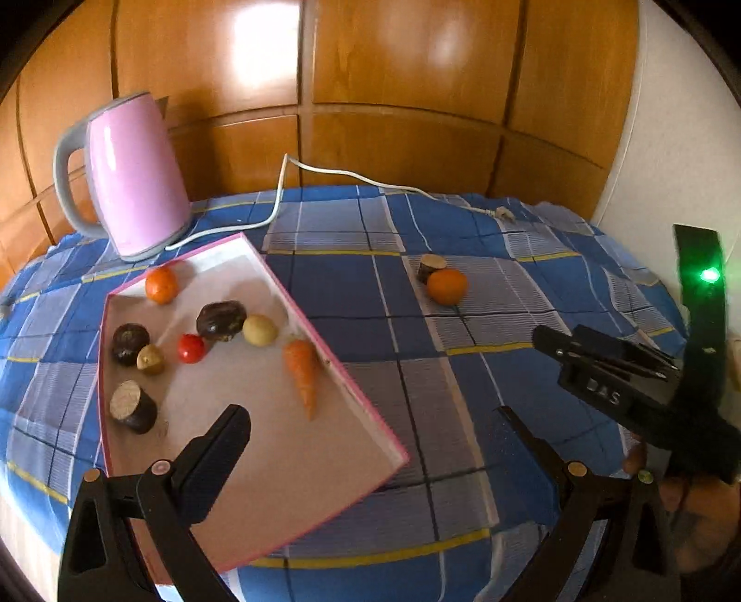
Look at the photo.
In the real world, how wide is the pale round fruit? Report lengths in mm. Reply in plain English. For the pale round fruit, the width is 30 millimeters.
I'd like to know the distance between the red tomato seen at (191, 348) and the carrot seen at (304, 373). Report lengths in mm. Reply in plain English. As the crow flies, the red tomato to the carrot is 98 millimeters.
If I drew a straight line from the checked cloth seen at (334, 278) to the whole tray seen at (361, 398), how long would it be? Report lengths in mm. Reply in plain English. A straight line from the checked cloth to the whole tray would be 165 millimeters long.
